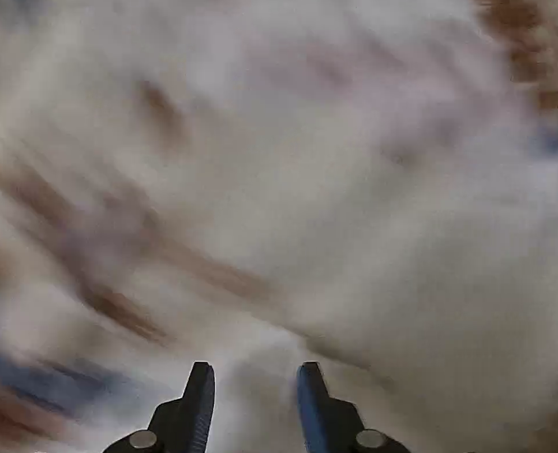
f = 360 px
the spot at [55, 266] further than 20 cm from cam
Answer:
no
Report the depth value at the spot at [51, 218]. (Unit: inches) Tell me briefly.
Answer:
From the viewpoint of this photo, the spot at [51, 218] is 4.5 in away.
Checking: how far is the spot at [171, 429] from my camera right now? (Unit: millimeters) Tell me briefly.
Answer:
The camera is separated from the spot at [171, 429] by 75 mm.
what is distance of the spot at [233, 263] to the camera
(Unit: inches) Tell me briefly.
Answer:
Seen from the camera, the spot at [233, 263] lies at a depth of 5.1 in.
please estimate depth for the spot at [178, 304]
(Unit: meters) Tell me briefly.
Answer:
The estimated depth of the spot at [178, 304] from the camera is 0.127 m.
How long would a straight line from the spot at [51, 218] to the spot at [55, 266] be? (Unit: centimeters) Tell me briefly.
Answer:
As the crow flies, the spot at [51, 218] to the spot at [55, 266] is 1.8 cm.
